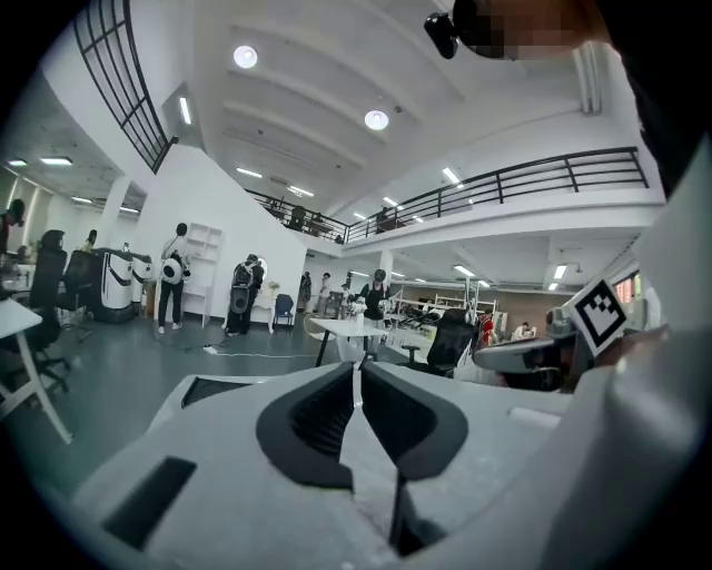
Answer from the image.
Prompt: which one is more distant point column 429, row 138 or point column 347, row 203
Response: Farther: point column 347, row 203

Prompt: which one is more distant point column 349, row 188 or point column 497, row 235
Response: Farther: point column 349, row 188

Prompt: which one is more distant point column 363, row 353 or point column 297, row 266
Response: Farther: point column 297, row 266

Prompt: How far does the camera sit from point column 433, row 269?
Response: Depth: 16.8 feet.

